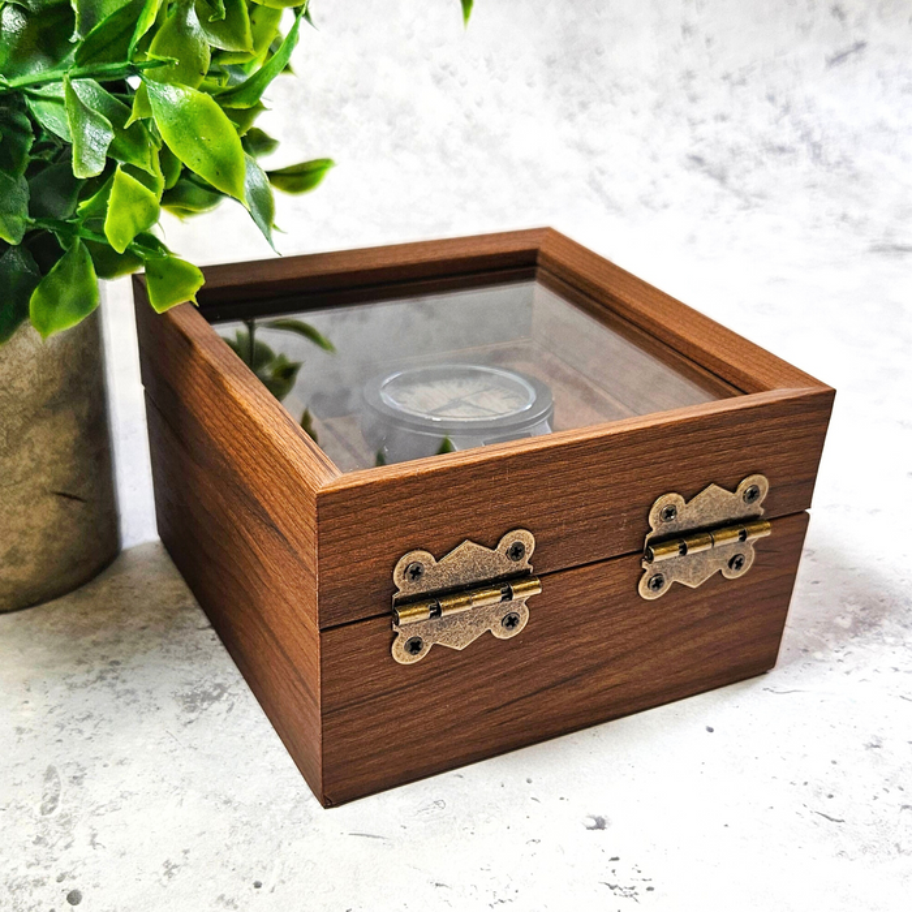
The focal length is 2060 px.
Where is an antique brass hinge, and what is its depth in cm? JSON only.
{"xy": [461, 596], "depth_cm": 42.8}
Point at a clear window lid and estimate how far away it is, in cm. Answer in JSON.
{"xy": [457, 370], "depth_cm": 48.8}
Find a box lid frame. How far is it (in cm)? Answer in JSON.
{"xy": [494, 478], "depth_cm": 41.9}
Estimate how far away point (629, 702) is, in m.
0.467
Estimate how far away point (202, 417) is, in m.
0.462
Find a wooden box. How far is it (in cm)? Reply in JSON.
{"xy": [510, 500], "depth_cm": 42.3}
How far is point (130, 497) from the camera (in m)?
0.556
